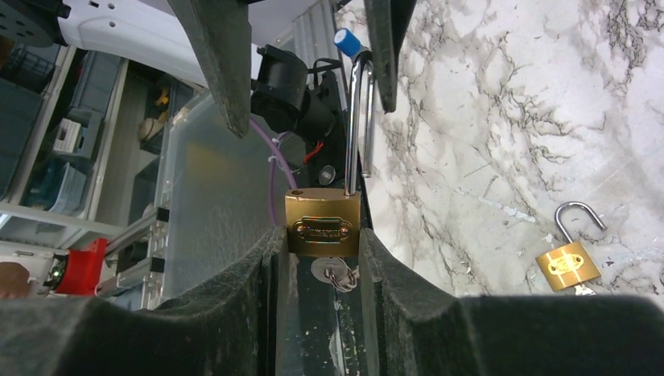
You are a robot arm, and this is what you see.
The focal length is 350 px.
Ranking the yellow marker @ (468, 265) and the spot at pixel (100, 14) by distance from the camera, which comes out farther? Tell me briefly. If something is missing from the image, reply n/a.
n/a

Locate a brass padlock with one point. If something is missing from the image, reply n/a.
(323, 224)

